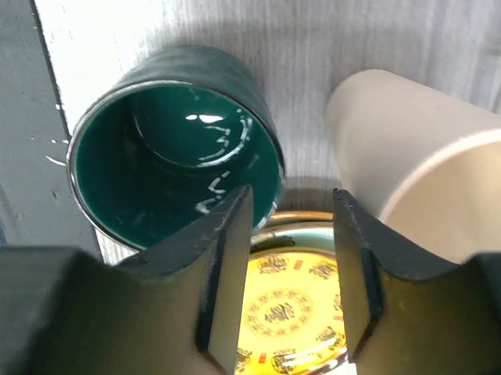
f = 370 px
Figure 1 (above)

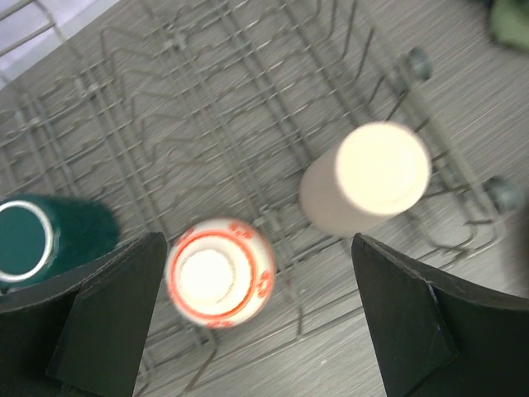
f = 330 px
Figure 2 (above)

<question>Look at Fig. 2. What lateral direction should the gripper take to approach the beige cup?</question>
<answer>Right.</answer>
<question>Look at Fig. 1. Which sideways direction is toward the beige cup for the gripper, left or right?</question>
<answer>Right.</answer>
